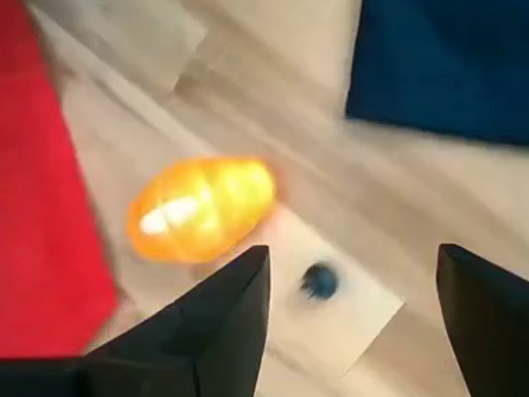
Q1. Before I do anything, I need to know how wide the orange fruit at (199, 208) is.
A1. 6.0 centimeters

